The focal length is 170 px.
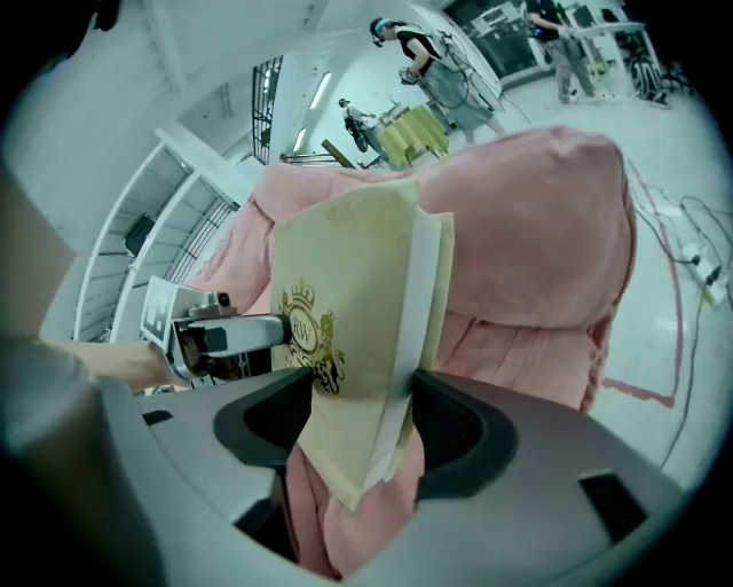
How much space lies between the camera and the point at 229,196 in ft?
3.757

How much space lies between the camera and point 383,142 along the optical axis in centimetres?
149.6

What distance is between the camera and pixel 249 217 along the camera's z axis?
1.381 ft

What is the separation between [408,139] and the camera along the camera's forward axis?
1.321m

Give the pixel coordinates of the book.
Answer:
(351,343)

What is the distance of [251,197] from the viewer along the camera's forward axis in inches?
17.17

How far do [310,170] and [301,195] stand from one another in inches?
2.63

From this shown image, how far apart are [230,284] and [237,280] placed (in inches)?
0.95

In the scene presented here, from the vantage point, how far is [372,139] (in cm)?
306.9

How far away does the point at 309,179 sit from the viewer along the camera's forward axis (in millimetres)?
338

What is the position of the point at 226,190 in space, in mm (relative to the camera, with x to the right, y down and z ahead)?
(-1182, -833, 1119)

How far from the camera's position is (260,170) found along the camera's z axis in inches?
104.64

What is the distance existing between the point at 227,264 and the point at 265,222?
0.156 meters

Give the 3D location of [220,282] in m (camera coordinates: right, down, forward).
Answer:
(-0.395, -0.016, 0.392)
